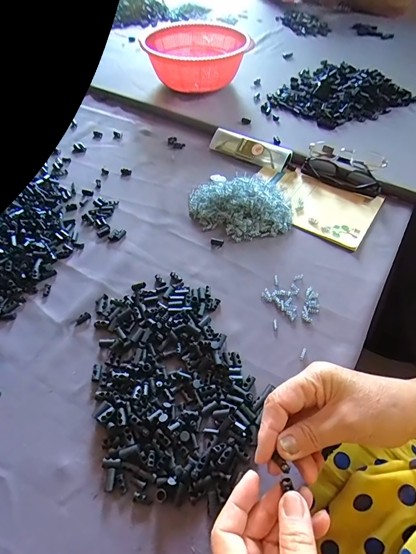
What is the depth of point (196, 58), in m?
0.723
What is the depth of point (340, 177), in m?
0.539
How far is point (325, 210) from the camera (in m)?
0.527
